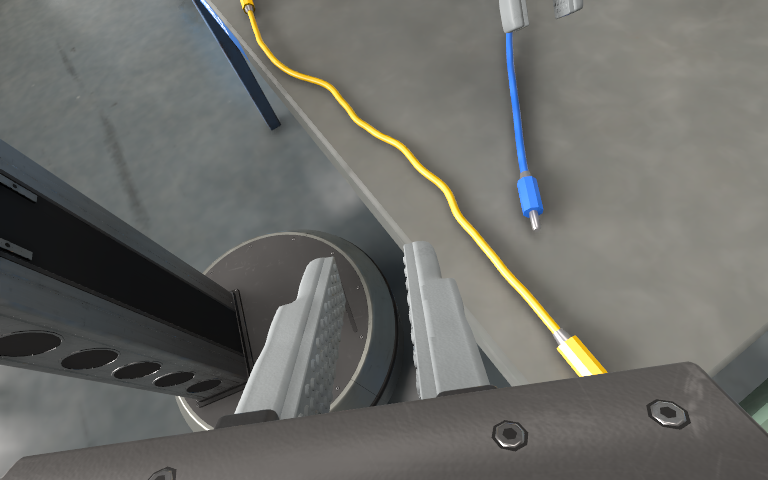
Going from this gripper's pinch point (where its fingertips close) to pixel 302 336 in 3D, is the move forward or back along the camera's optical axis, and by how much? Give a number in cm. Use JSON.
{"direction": "back", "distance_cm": 4.6}

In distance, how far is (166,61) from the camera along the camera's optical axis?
6.089ft

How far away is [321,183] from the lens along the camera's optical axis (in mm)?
1388

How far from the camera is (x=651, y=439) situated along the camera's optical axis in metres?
0.05

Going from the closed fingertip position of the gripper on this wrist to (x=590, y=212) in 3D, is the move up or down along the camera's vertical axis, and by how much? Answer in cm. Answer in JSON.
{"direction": "up", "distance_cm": 3.2}

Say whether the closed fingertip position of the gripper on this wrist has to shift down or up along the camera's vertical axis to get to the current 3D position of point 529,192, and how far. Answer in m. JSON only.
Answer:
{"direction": "up", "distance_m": 0.047}

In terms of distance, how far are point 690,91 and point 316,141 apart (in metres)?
0.33

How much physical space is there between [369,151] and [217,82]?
1647 millimetres

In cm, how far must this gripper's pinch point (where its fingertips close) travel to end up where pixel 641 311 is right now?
20.4

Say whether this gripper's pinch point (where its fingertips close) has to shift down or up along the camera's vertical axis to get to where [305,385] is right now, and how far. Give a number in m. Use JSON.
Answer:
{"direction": "down", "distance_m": 0.021}

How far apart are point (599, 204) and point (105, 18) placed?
2.68m

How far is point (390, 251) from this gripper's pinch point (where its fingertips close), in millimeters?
1075

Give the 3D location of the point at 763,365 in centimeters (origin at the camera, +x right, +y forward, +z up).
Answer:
(87.6, 93.4, -29.0)

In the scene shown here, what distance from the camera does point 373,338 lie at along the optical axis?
864 millimetres

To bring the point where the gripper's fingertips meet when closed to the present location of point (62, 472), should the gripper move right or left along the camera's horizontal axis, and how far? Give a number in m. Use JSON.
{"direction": "left", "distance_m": 0.047}

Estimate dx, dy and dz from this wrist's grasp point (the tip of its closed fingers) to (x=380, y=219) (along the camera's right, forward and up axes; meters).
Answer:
(0.001, 0.198, 0.030)

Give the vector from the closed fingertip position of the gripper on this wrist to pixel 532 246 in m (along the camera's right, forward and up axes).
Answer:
(0.111, 0.140, 0.008)

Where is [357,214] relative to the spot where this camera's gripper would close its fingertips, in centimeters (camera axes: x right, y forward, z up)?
(-8.2, 115.5, 9.5)

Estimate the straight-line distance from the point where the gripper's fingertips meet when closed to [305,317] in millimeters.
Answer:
44

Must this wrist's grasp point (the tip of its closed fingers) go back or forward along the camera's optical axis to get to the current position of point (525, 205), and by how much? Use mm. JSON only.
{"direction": "forward", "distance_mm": 142}
